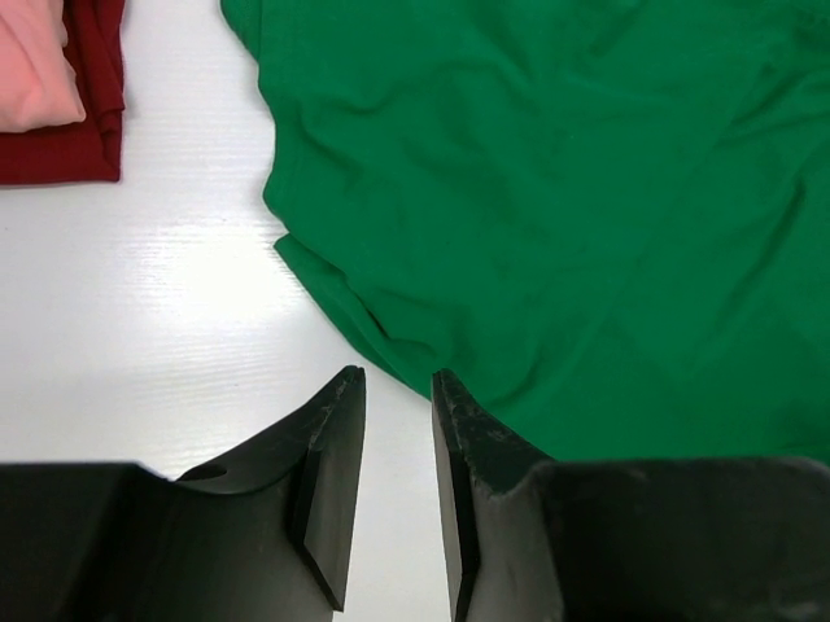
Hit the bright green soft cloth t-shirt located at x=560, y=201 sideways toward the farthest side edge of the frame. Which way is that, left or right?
Left
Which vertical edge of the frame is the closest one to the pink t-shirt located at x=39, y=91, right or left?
Left
